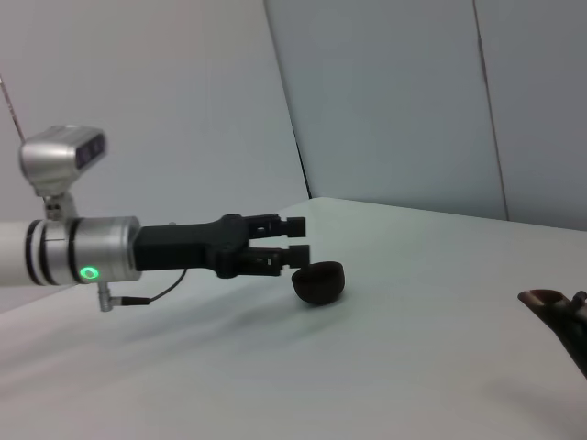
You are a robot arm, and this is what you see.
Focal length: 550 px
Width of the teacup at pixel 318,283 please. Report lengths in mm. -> 47 millimeters
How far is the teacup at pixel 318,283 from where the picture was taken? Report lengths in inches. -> 20.1 inches.
